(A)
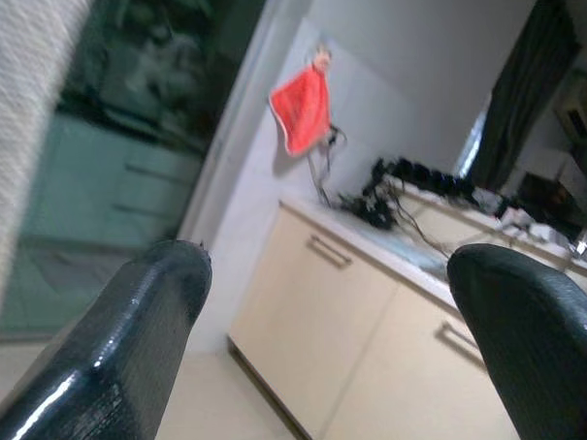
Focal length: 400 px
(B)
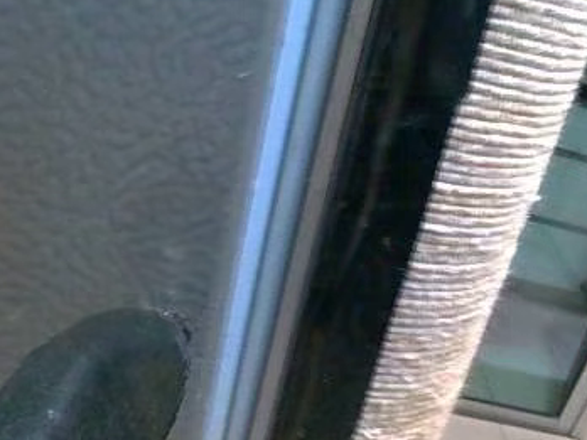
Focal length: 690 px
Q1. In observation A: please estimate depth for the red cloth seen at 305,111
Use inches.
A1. about 47.2 inches

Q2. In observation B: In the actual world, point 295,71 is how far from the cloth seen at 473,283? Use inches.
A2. about 1.6 inches

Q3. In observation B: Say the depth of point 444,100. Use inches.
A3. about 3.4 inches

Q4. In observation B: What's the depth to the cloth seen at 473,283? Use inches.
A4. about 4.0 inches

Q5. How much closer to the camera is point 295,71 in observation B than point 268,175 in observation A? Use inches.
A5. 47.5 inches

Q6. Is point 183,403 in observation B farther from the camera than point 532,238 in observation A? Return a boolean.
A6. false

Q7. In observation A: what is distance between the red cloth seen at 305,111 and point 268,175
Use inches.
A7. about 9.6 inches

